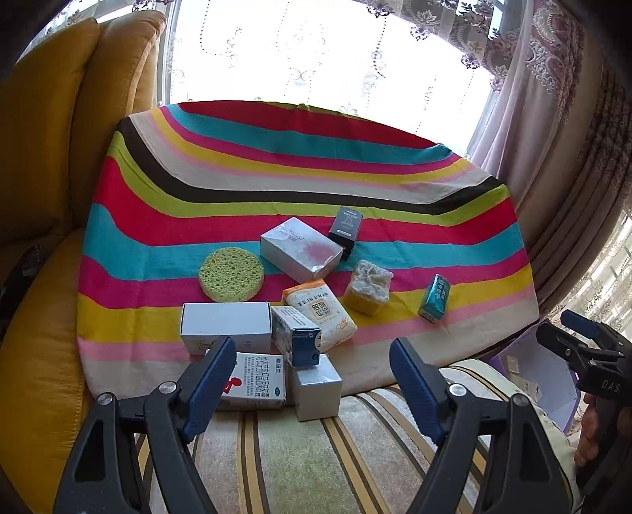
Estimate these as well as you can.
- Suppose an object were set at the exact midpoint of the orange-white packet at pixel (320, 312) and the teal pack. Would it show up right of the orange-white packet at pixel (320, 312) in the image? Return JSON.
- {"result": "yes"}
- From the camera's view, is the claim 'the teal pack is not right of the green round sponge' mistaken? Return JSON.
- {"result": "yes"}
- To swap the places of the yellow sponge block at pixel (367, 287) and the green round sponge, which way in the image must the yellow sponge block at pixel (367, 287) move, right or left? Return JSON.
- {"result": "left"}
